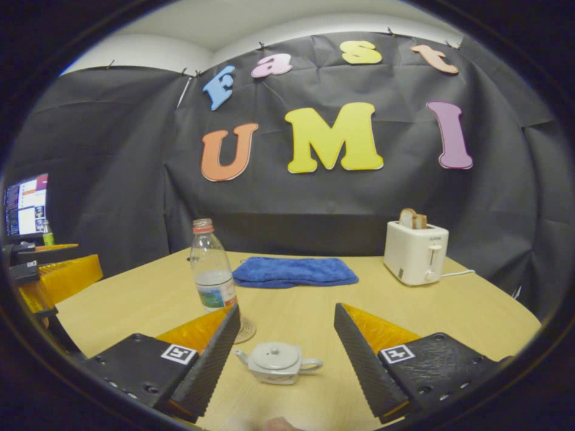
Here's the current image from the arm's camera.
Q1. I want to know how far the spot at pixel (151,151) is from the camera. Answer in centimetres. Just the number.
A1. 85.2

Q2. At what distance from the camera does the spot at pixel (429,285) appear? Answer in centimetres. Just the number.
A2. 39.5

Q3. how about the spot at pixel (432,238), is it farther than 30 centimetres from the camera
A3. Yes.

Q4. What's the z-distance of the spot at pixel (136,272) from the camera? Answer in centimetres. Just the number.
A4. 51.9

